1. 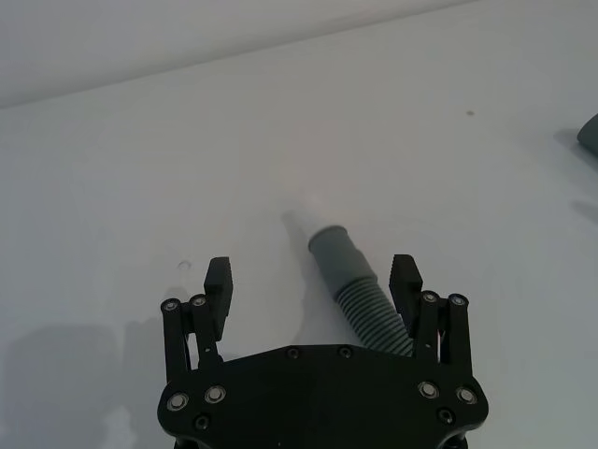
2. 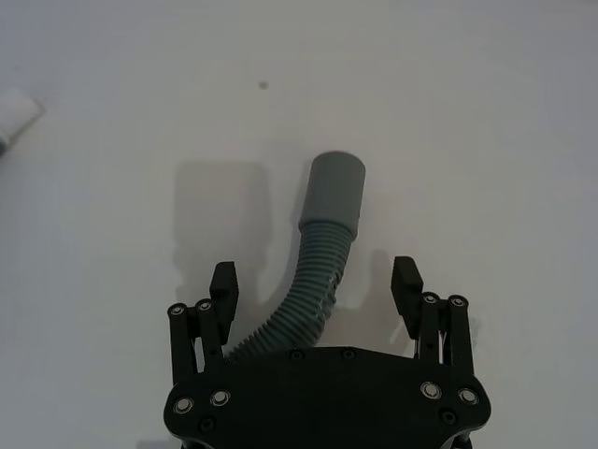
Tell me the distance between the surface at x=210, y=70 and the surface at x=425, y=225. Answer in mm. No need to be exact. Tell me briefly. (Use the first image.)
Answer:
approx 231 mm
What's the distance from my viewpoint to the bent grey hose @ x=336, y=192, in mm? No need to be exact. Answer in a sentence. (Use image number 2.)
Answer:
It's about 171 mm away.
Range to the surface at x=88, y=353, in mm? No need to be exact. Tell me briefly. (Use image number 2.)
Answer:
About 165 mm.
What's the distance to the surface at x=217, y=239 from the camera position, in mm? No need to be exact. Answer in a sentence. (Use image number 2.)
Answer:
The surface at x=217, y=239 sits about 189 mm away.
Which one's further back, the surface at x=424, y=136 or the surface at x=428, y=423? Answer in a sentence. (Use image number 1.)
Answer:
That would be the surface at x=424, y=136.
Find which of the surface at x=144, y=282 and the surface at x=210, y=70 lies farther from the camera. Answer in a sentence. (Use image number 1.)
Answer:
It's the surface at x=210, y=70.
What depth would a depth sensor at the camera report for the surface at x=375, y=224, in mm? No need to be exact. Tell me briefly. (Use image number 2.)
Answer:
Close to 200 mm.
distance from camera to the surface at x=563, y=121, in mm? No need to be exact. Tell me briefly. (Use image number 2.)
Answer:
About 234 mm.
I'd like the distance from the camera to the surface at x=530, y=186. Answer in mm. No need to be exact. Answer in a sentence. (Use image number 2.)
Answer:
The surface at x=530, y=186 sits about 213 mm away.
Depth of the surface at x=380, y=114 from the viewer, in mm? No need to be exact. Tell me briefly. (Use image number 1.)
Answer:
Roughly 308 mm.
